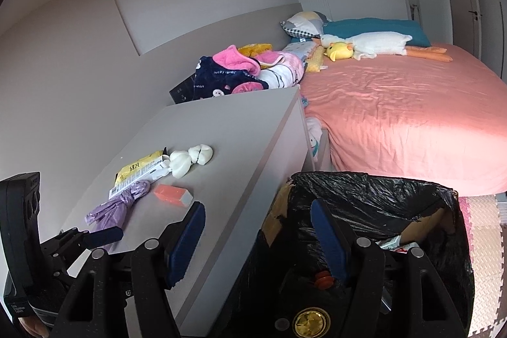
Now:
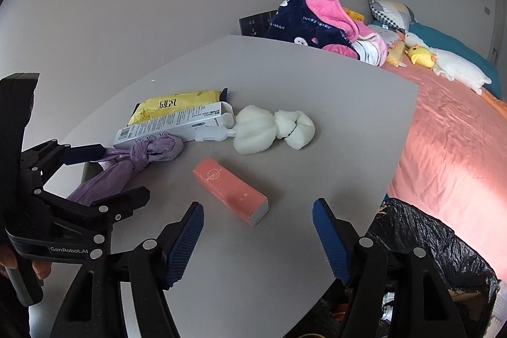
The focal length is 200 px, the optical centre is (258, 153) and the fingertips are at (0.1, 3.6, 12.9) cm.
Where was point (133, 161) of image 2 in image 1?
[125, 203]
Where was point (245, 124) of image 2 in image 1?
[173, 162]
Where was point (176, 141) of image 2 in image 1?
[146, 182]
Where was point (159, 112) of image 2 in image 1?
[130, 173]
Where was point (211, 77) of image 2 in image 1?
[155, 142]
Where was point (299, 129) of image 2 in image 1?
[201, 154]
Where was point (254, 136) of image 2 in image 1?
[179, 166]
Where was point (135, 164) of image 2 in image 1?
[127, 204]
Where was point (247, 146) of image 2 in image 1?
[177, 172]
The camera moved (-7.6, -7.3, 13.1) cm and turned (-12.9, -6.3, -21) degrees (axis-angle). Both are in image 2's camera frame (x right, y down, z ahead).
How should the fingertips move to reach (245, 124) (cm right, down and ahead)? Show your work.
In image 1: (173, 162)
Lens distortion: too large to triangulate
Depth ~ 17.8 cm
Right of the camera = (x - centre x) * depth / focal length = (245 - 258) * 17.8 / 200 = -1.2 cm
Down from the camera = (y - centre y) * depth / focal length = (124 - 153) * 17.8 / 200 = -2.6 cm
From the fingertips = (right, down, depth) - fingertips = (-1.2, -2.6, 17.8) - (0.1, 3.6, 12.9) = (-1.3, -6.2, 4.9) cm
Between the fingers? no
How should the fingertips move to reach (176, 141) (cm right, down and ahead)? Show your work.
In image 1: (146, 182)
Lens distortion: significant, but it mostly cancels in the depth
Without the rotation = (146, 182) rotated by (12.9, 6.3, 21) degrees = (177, 101)
Shift in y = 101 - 141 = -40 px
Pixels from centre = 101 - 153 = -52 px
Depth = (focal length * move down - pixels from centre * move ahead) / shift = (200 * (-7.3) - (-52) * 13.1) / (-40) = (-1460 - (-681.2)) / (-40) = -778.8 / (-40) = 19.5 cm
Right of the camera ~ -8.5 cm
Down from the camera ~ -1.3 cm
From the fingertips = (right, down, depth) - fingertips = (-8.5, -1.3, 19.5) - (0.1, 3.6, 12.9) = (-8.6, -4.9, 6.6) cm
Between the fingers? no
